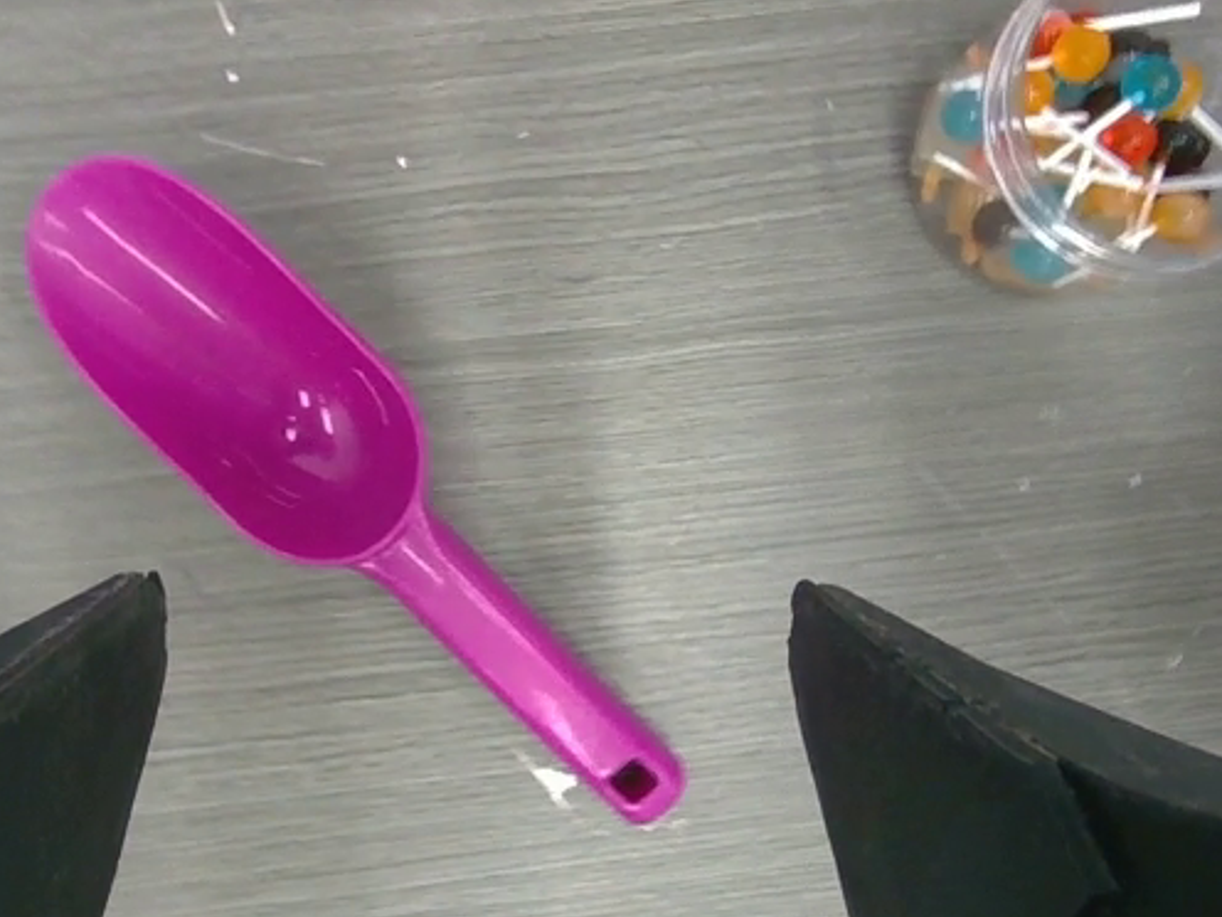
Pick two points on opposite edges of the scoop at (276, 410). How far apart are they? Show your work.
Actual size ≈ 23.0 cm
Edges: (48, 189), (677, 800)
Size in pixels = sqrt((677 - 48)^2 + (800 - 189)^2) = 877 px
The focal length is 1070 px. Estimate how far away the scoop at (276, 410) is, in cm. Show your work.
Distance = focal length * actual size / size in pixels = 1070 * 23.0 / 877 = 28.1 cm
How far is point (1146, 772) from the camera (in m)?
0.078
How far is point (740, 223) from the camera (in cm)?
31.8
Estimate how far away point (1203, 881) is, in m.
0.064
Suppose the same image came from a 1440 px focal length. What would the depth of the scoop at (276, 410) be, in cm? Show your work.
Distance = focal length * actual size / size in pixels = 1440 * 23.0 / 877 = 37.8 cm
